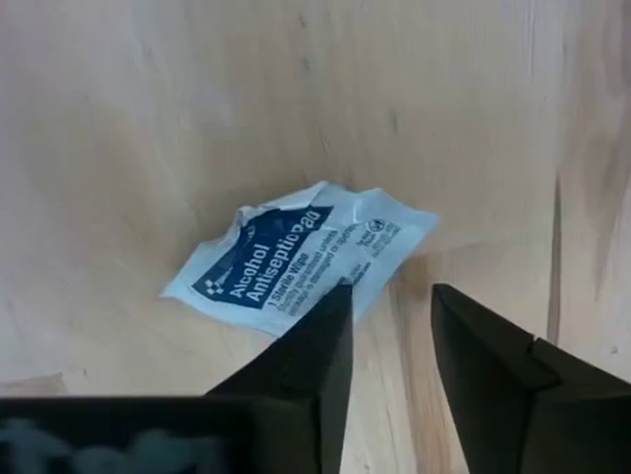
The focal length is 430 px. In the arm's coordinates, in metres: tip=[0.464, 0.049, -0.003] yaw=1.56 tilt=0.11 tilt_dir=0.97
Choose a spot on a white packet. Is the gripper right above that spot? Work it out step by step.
White packet: at (329, 236)
Going straight down, the gripper lands at: (399, 297)
Gap right in the image: about -0.018 m
Gap up in the image: about 0.021 m
Image right, in the arm's axes = (cos(yaw), sin(yaw)) = (cos(1.56), sin(1.56)) = (0.011, 1.000)
Image up, in the arm's axes = (-sin(yaw), cos(yaw)) = (-1.000, 0.011)
Move = gap right * image right + gap up * image up = -0.018 * (0.011, 1.000) + 0.021 * (-1.000, 0.011) = (-0.021, -0.018) m
Goal = tip + move = (0.464, 0.049) + (-0.021, -0.018) = (0.443, 0.031) m
Length of the move = sqrt((-0.021)^2 + (-0.018)^2) = 0.028 m
Lined up (within 0.02 m)? 0.028 >= 0.02, so no
